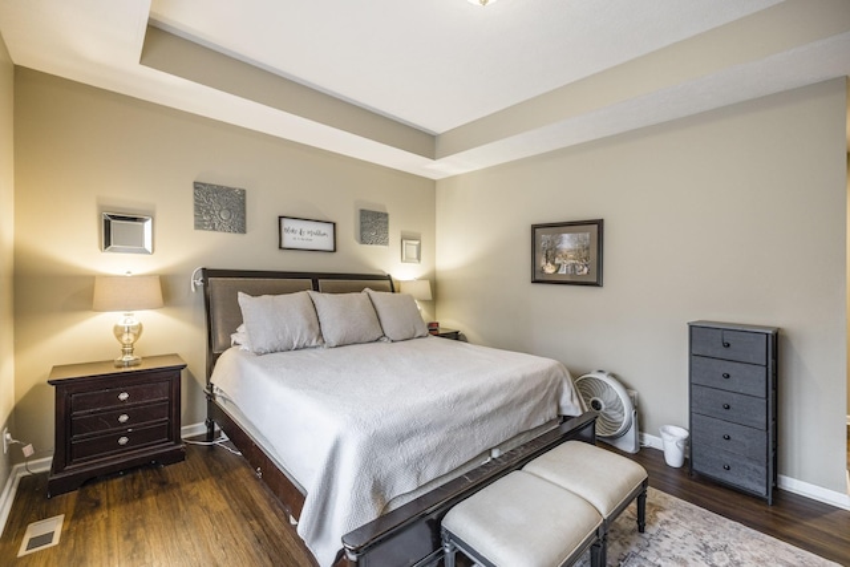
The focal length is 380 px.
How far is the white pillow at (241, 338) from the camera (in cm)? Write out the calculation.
Edges: (242, 323), (246, 350)
Actual size ~ 21.3 cm
Size in pixels = sqrt((246 - 242)**2 + (350 - 323)**2) = 27 px
Distance = focal length * actual size / size in pixels = 380 * 21.3 / 27 = 299.8 cm
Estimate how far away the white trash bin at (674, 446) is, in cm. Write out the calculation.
Edges: (674, 425), (674, 468)
Actual size ~ 30.5 cm
Size in pixels = 468 - 425 = 43 px
Distance = focal length * actual size / size in pixels = 380 * 30.5 / 43 = 269.5 cm
